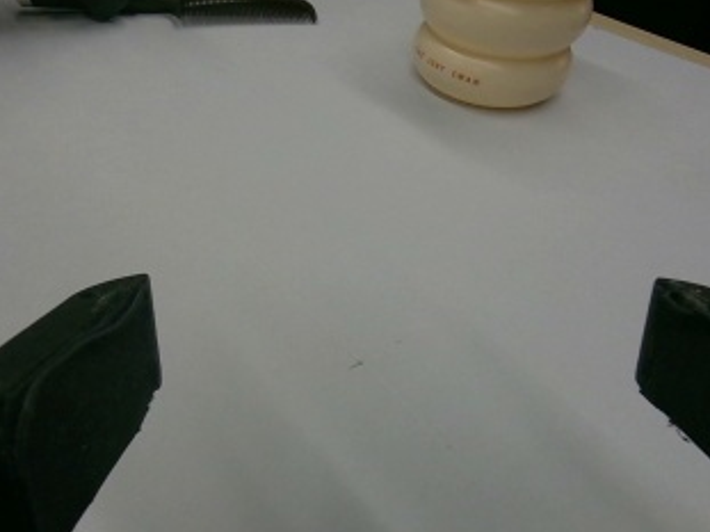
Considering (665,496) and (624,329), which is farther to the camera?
(624,329)

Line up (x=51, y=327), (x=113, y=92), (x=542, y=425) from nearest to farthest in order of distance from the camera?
(x=51, y=327) < (x=542, y=425) < (x=113, y=92)

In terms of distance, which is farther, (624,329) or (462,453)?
(624,329)

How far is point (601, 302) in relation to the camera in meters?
0.205

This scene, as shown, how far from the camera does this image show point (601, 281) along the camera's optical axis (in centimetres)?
21.3

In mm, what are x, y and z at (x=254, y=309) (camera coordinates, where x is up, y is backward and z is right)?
(-17, -193, -39)

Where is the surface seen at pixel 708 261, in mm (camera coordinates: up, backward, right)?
(2, -226, 162)

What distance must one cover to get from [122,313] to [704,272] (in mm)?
240

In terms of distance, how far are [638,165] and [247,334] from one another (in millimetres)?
233

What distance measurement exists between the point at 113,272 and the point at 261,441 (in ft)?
0.321

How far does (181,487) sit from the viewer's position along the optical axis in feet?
0.480

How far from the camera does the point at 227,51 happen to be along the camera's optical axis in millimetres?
349

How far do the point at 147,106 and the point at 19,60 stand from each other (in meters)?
0.111

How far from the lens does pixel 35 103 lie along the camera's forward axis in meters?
0.288

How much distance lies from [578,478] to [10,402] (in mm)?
156

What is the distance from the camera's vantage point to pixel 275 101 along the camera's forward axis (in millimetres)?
304

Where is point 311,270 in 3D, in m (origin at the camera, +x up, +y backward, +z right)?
(-0.002, -0.209, -0.018)

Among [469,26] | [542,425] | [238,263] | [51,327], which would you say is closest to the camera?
[51,327]

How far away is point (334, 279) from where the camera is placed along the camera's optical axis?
0.206m

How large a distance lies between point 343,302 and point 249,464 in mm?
71

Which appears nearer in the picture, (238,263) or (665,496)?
(665,496)

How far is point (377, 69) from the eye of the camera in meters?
0.341

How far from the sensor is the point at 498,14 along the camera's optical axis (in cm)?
26.5
